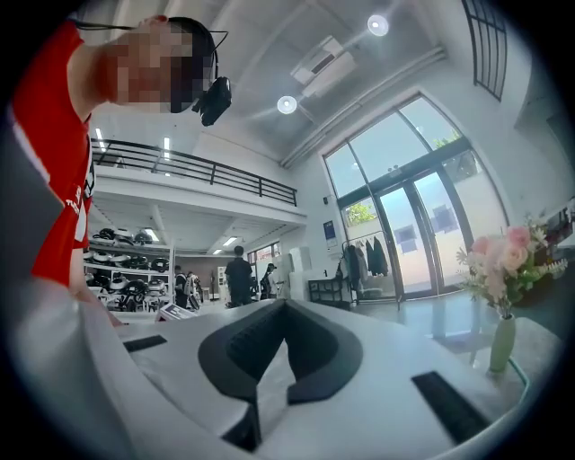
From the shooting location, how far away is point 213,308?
4012mm

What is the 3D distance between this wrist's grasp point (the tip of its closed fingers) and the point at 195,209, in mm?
3165

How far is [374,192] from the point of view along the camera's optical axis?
3052mm

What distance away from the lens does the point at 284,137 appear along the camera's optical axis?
4473 mm

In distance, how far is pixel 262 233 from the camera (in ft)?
16.984

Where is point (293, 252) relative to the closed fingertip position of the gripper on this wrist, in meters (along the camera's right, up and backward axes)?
(0.163, -0.665, -3.887)

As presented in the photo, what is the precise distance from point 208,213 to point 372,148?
468.3 centimetres

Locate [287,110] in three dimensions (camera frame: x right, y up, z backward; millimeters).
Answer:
(-4, 3159, -2998)

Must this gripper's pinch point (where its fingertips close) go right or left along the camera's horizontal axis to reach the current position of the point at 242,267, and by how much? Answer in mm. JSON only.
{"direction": "left", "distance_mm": 828}

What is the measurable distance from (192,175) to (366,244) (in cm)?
442.2

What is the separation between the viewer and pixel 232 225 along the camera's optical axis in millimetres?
3990

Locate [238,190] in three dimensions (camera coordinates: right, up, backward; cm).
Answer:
(-127.5, 97.7, -331.5)

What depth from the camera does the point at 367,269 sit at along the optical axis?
9.166 feet

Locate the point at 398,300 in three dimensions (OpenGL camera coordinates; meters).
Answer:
(2.122, -1.398, -2.001)

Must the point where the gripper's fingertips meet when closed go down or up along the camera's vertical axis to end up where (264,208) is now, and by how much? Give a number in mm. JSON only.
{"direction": "up", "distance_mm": 535}

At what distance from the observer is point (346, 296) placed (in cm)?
277.2

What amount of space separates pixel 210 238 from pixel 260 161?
3.330m

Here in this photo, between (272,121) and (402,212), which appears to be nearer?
(402,212)

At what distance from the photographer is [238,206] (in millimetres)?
2975

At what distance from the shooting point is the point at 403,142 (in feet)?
7.976

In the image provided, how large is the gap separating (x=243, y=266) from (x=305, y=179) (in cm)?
341.9

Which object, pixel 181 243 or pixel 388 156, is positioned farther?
pixel 181 243

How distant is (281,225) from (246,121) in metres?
3.670

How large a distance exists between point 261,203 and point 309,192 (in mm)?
1691
